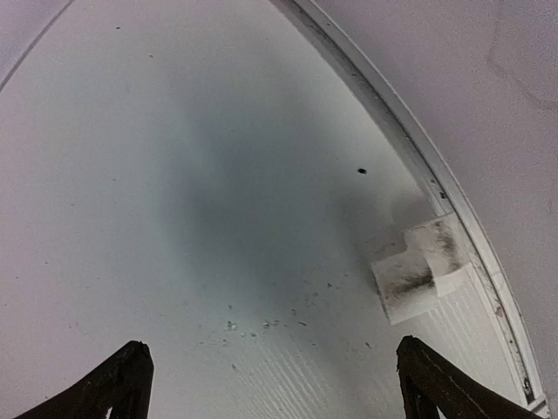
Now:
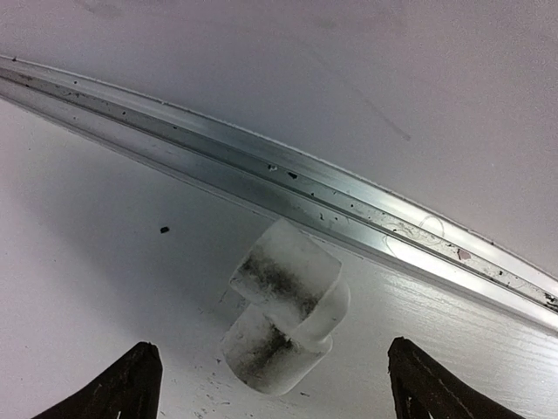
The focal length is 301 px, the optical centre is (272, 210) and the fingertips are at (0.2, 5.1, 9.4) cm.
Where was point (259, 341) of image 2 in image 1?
[414, 273]
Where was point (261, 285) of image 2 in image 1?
[437, 240]
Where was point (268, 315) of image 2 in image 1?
[427, 260]
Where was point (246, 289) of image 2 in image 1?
[425, 237]
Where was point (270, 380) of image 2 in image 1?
[403, 304]
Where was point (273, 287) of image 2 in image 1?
[444, 244]
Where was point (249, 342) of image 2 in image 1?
[406, 272]
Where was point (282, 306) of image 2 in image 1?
[440, 259]
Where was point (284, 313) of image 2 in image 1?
[438, 264]
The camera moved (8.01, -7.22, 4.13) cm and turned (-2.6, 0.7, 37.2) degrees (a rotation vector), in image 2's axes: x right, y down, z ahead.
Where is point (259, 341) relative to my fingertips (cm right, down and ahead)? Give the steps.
Same point in image 1: (414, 273)
Lens distortion: noticeable, but triangulation still works here
With the camera's turn undone = (414, 273) rotated by (2.6, -0.7, -37.2) degrees = (414, 163)
Parallax in y = 163 - 341 = -178 px
Pixels from centre = 163 - 210 = -47 px
Depth = (focal length × move down - pixels from centre × move ahead) / parallax = (301 × (-7.22) - (-47) × 4.13) / (-178) = (-2173.22 - (-194.11)) / (-178) = -1979.11 / (-178) = 11.1 cm
Right of the camera ≈ -0.5 cm
Down from the camera ≈ 5.2 cm
Offset = (right, down, depth) - fingertips = (-0.5, 5.2, 11.1) - (0.2, 5.1, 9.4) = (-0.7, 0.1, 1.7) cm
Between the fingers? no
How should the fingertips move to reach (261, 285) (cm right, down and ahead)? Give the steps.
Same point in image 1: (437, 240)
Lens distortion: too large to triangulate
Estimated depth ≈ 10.2 cm
Right of the camera = (x - centre x) × depth / focal length = (261 - 272) × 10.2 / 301 = -0.4 cm
Down from the camera = (y - centre y) × depth / focal length = (285 - 210) × 10.2 / 301 = 2.5 cm
Offset = (right, down, depth) - fingertips = (-0.4, 2.5, 10.2) - (0.2, 5.1, 9.4) = (-0.6, -2.6, 0.8) cm
Between the fingers? no
